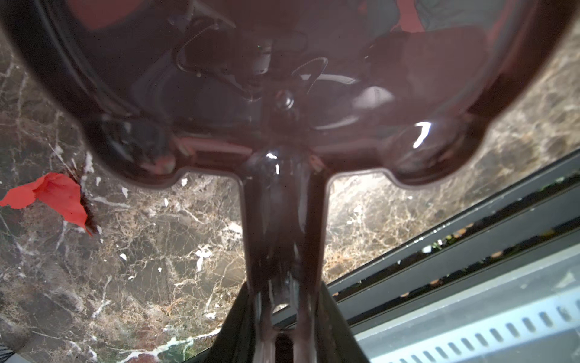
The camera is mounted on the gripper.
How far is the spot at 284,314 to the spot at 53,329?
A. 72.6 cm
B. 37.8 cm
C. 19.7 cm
B
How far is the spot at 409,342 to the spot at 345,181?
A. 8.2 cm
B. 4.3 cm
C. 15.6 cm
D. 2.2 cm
C
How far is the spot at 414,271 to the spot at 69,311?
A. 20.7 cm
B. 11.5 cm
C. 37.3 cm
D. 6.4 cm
C
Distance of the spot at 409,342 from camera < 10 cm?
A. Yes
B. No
B
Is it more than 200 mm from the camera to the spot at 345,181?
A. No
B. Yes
A
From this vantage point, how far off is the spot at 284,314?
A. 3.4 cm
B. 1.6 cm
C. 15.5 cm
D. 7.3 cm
D
